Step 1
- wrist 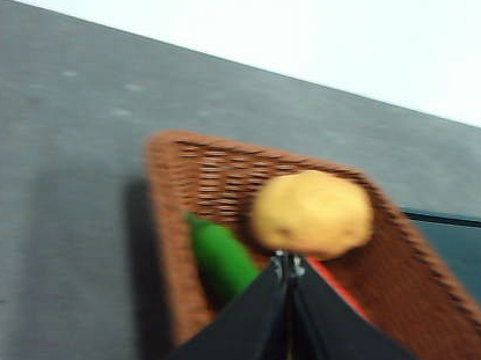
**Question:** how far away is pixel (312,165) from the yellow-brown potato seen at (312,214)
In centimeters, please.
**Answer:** 7.9 cm

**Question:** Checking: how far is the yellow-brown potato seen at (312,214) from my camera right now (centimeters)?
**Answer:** 35.1 cm

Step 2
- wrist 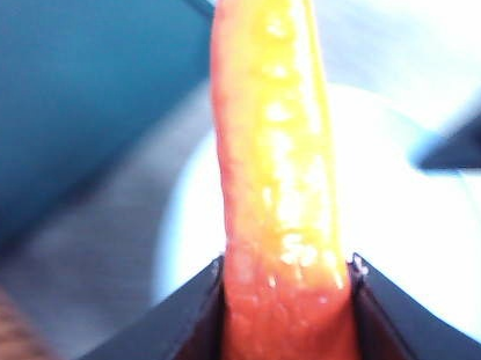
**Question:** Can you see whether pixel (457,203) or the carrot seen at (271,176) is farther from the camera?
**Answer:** pixel (457,203)

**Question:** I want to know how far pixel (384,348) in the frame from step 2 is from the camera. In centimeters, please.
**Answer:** 9.6 cm

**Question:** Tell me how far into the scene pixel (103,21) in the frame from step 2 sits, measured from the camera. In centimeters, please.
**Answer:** 40.1 cm

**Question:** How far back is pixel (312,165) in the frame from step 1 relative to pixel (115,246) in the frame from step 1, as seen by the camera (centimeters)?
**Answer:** 6.8 cm

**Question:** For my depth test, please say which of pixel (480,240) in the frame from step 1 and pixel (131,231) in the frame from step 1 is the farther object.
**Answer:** pixel (480,240) in the frame from step 1

